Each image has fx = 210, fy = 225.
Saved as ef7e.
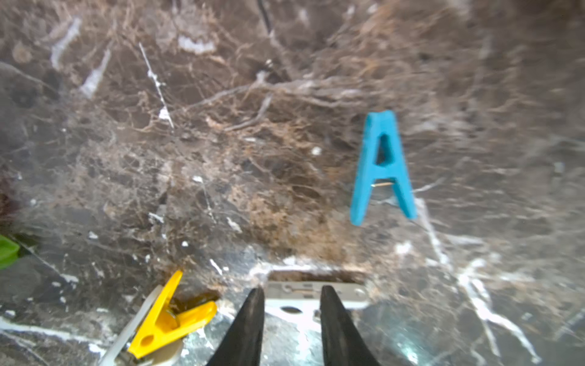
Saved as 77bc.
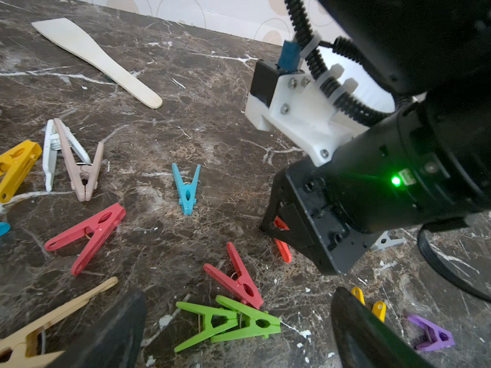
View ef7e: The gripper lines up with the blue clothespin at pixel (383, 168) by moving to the right.
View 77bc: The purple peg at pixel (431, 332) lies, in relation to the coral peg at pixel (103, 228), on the right side of it in the image.
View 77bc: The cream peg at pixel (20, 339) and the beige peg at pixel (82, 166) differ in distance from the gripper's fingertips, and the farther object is the beige peg.
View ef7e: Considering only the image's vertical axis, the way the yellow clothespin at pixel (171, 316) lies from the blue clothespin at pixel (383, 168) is down.
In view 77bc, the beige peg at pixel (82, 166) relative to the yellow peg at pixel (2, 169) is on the right.
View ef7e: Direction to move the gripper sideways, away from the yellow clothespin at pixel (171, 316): right.
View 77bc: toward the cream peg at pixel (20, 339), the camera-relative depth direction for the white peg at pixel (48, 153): closer
